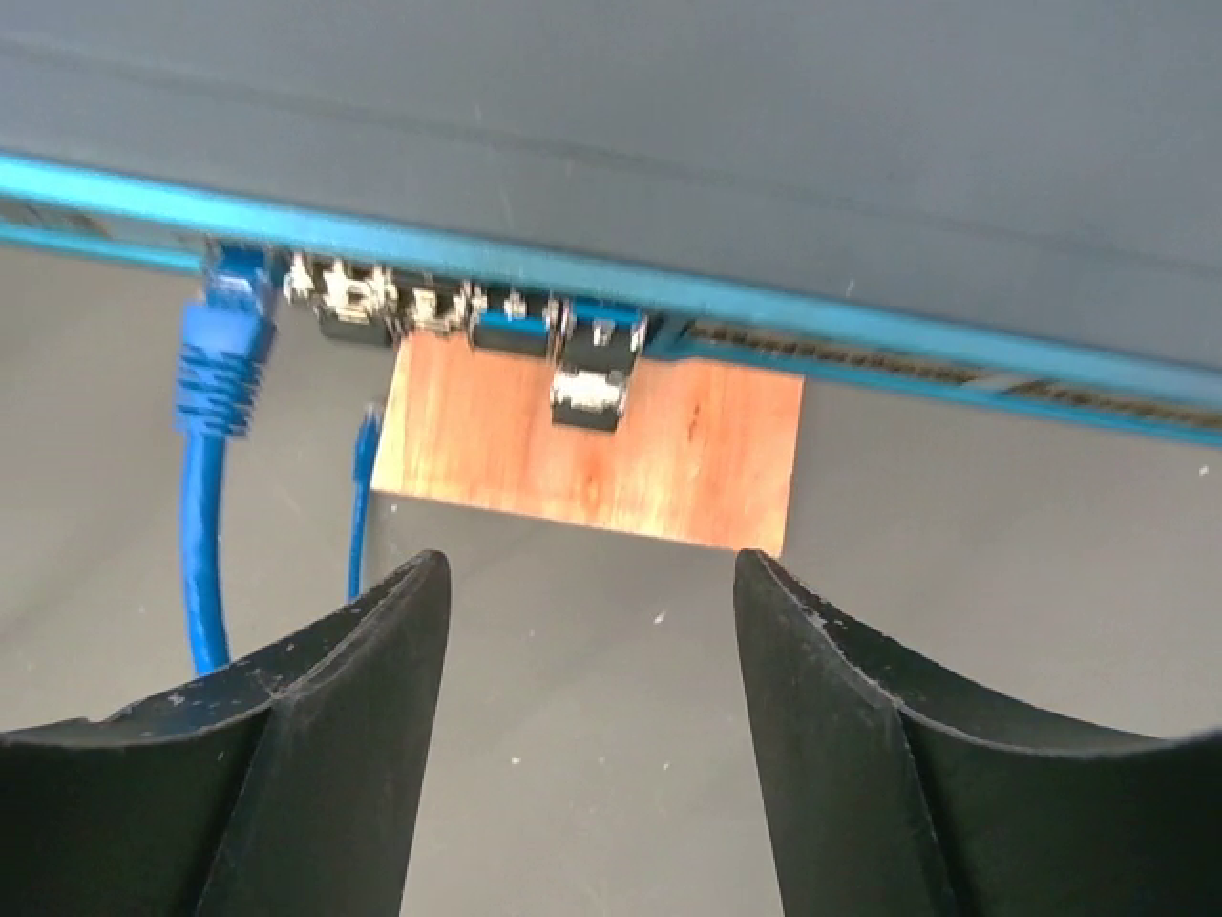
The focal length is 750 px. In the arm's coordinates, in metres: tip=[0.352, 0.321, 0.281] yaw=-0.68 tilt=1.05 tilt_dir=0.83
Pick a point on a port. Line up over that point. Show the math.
Port: at (237, 268)
Where the gripper would land: (546, 586)
Offset right in the image: about -0.061 m
Offset up in the image: about 0.045 m
Image right, in the arm's axes = (cos(yaw), sin(yaw)) = (cos(-0.68), sin(-0.68)) = (0.778, -0.629)
Image up, in the arm's axes = (-sin(yaw), cos(yaw)) = (0.629, 0.778)
Move = offset right * image right + offset up * image up = -0.061 * (0.778, -0.629) + 0.045 * (0.629, 0.778) = (-0.019, 0.073) m
Target = tip + move = (0.352, 0.321) + (-0.019, 0.073) = (0.333, 0.394) m
Length of the move = sqrt((-0.019)^2 + 0.073^2) = 0.075 m
Lined up to begin with (within 0.02 m)? 0.075 >= 0.02, so no
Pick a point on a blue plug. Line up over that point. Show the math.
Blue plug: at (230, 316)
Where the gripper would land: (546, 586)
Offset right in the image: about -0.065 m
Offset up in the image: about 0.040 m
Image right, in the arm's axes = (cos(yaw), sin(yaw)) = (cos(-0.68), sin(-0.68)) = (0.778, -0.629)
Image up, in the arm's axes = (-sin(yaw), cos(yaw)) = (0.629, 0.778)
Move = offset right * image right + offset up * image up = -0.065 * (0.778, -0.629) + 0.040 * (0.629, 0.778) = (-0.025, 0.072) m
Target = tip + move = (0.352, 0.321) + (-0.025, 0.072) = (0.327, 0.393) m
Length of the move = sqrt((-0.025)^2 + 0.072^2) = 0.076 m
Lined up to begin with (within 0.02 m)? 0.076 >= 0.02, so no
